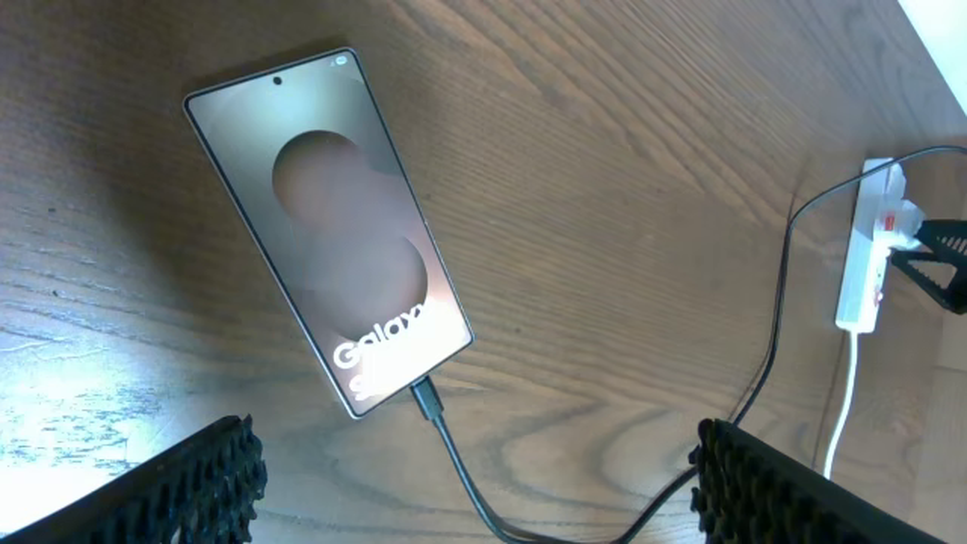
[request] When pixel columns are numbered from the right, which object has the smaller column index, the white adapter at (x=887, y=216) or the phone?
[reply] the white adapter
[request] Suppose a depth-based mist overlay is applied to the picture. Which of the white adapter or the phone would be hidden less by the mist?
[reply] the phone
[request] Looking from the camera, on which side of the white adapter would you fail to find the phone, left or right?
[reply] right
